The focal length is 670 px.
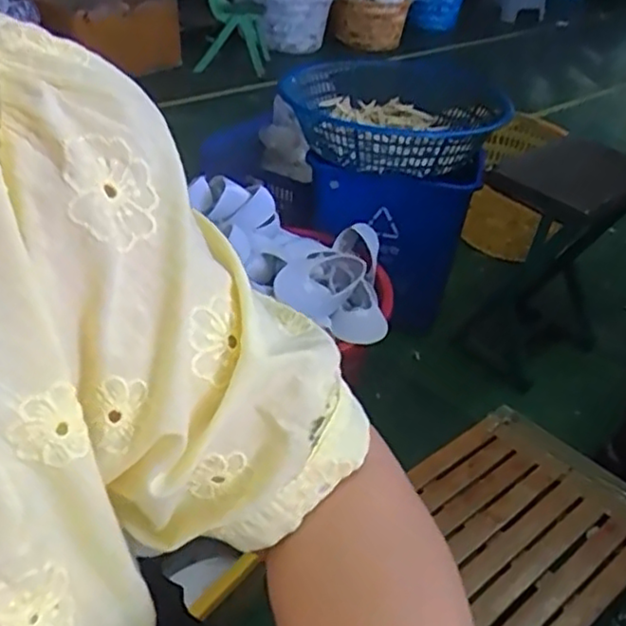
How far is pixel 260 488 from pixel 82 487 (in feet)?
0.20

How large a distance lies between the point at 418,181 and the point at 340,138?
0.625 ft

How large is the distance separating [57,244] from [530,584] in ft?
2.02

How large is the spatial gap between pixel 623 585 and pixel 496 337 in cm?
107.1

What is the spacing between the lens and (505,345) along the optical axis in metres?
1.66

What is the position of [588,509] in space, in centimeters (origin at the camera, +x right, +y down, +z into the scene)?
(29.8, 21.3, 72.1)

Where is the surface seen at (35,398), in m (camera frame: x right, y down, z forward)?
(-0.078, 0.024, 0.186)

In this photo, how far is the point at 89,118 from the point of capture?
193mm

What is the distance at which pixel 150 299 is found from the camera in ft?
0.69

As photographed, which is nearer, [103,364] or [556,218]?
[103,364]

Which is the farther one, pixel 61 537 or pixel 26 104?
pixel 61 537

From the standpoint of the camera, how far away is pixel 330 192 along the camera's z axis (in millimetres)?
1494

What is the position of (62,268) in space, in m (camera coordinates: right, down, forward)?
(-0.071, -0.012, 0.188)

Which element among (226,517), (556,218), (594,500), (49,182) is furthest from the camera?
(556,218)

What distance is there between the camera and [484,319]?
1.72 meters

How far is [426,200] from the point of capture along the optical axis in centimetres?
145.8

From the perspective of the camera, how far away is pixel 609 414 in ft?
4.58

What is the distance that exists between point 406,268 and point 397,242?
0.07m

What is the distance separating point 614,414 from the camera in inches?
54.77

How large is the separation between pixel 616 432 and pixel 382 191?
68.5 cm

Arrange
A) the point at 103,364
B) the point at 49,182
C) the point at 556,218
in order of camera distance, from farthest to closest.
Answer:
the point at 556,218 → the point at 103,364 → the point at 49,182

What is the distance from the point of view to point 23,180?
18.0cm

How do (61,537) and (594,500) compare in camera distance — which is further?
(594,500)
